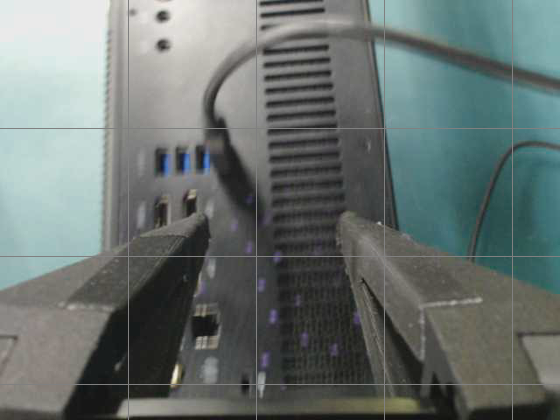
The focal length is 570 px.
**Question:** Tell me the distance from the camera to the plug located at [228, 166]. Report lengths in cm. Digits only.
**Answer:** 22.2

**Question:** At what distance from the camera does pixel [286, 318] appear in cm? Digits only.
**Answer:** 21.1

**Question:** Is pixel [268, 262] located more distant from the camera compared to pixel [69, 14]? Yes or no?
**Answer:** no

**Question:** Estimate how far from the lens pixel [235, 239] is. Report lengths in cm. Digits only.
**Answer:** 22.0

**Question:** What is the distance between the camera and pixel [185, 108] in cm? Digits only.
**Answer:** 23.7

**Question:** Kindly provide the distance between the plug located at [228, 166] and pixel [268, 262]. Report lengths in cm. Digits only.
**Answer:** 4.0

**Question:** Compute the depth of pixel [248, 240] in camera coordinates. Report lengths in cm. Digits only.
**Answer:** 22.0

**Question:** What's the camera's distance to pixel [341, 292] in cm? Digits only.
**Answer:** 21.3

